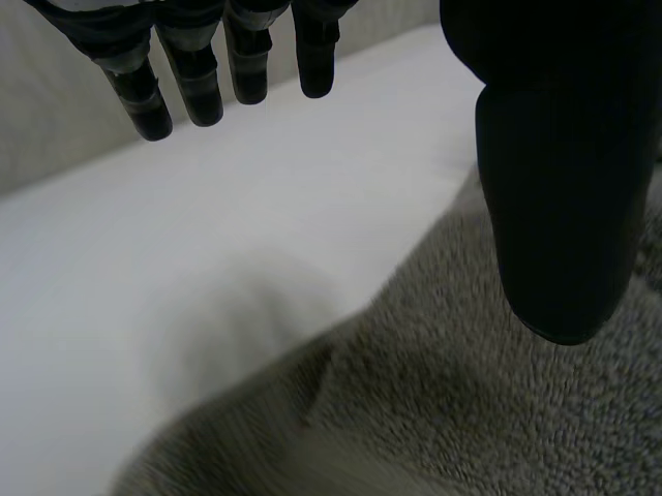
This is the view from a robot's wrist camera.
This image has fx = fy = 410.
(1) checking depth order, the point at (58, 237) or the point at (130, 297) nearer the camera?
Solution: The point at (130, 297).
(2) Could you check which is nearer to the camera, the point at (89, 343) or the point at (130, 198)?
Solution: The point at (89, 343).
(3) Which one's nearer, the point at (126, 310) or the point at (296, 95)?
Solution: The point at (126, 310).
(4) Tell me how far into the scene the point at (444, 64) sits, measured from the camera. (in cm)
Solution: 73.4 cm.
